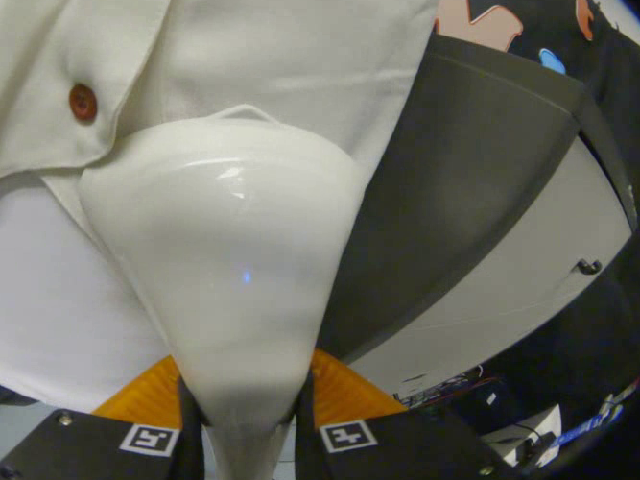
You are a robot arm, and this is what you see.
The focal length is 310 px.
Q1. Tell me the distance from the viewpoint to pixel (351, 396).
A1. The camera is 9.8 cm from pixel (351, 396).

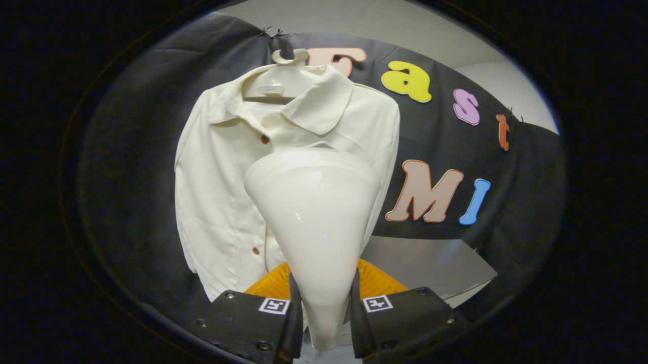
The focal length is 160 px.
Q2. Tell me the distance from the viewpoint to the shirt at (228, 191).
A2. The camera is 22.3 cm from the shirt at (228, 191).

